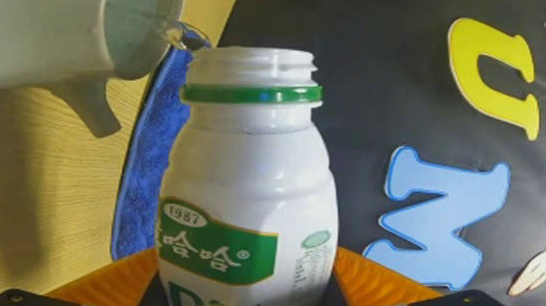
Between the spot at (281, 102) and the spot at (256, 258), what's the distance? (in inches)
2.0 inches
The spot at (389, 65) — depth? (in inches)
21.8 inches
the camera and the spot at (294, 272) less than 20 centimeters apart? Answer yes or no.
yes
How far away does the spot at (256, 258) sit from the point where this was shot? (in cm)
8.4 centimeters
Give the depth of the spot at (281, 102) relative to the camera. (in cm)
8.2 centimeters
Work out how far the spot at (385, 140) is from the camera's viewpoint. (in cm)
53.4 centimeters
